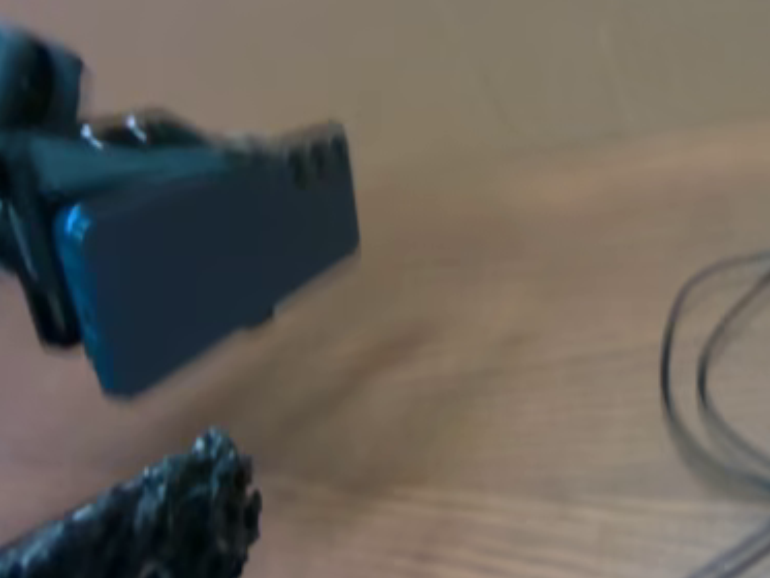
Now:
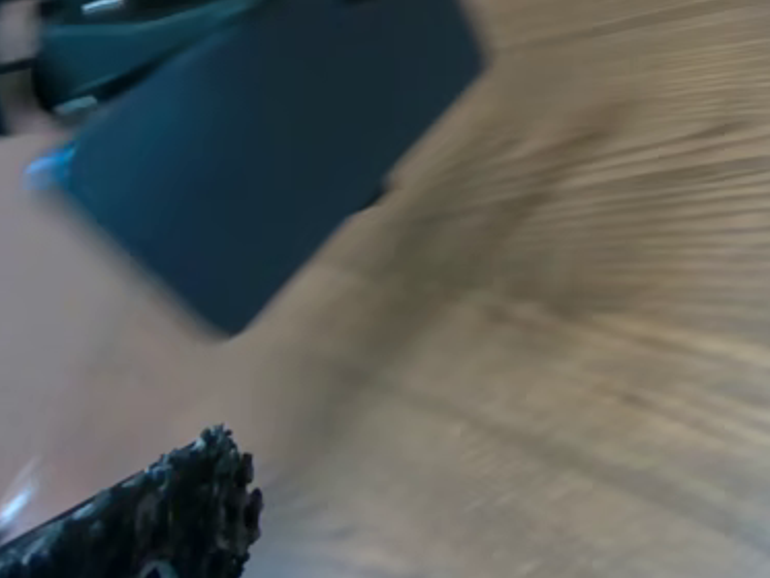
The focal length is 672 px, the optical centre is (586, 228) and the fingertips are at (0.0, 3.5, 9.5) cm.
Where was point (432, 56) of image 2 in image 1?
[325, 234]
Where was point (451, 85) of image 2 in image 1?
[329, 255]
